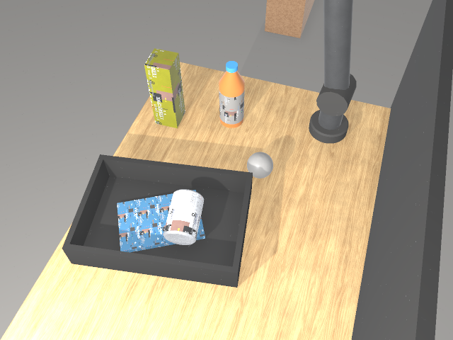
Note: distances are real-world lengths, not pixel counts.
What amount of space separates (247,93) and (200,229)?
48.5 centimetres

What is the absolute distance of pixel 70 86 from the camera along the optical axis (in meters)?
2.73

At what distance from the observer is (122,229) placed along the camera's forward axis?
1.09 meters

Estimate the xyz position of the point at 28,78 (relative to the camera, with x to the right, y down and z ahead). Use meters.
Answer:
(-1.177, -0.541, 2.768)

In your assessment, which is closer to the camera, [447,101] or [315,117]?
[447,101]

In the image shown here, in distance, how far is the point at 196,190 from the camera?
46.06 inches

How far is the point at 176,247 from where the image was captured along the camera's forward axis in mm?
1075

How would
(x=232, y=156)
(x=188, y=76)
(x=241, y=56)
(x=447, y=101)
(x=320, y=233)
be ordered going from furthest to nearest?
(x=241, y=56)
(x=188, y=76)
(x=232, y=156)
(x=320, y=233)
(x=447, y=101)

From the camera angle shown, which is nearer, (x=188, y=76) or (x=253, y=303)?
(x=253, y=303)

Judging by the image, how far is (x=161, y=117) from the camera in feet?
4.21

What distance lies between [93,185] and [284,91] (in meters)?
0.63

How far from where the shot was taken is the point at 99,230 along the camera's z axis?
1103mm

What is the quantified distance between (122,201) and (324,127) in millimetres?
561

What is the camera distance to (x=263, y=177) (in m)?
1.17

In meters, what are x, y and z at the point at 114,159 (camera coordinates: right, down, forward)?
(-0.275, -0.025, 1.139)

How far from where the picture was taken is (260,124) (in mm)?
1305

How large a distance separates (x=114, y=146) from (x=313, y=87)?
1184 mm
